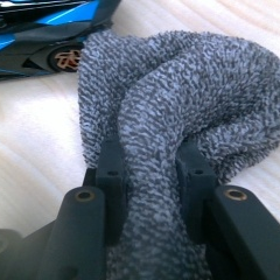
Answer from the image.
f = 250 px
Looking through the camera, the point at x=20, y=165 is about 120 millimeters away.
From the lens, the grey knitted cloth seen at x=201, y=92 is about 82 millimeters away.
Out of the point at x=262, y=34 and the point at x=104, y=19, closest to the camera is the point at x=104, y=19.
In the comparison between the point at x=124, y=161 and the point at x=24, y=141, the closer to the camera is the point at x=124, y=161.
